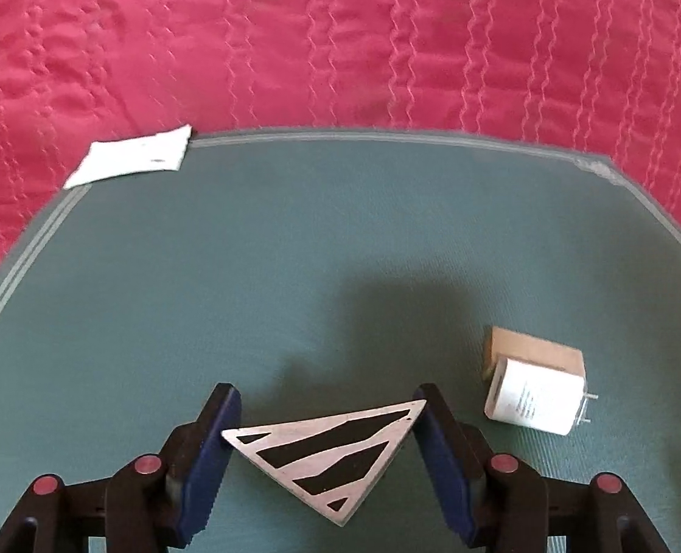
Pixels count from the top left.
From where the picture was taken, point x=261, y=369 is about 187mm away.
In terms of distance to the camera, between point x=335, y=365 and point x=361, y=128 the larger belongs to point x=361, y=128.
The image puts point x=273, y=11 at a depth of 361mm.
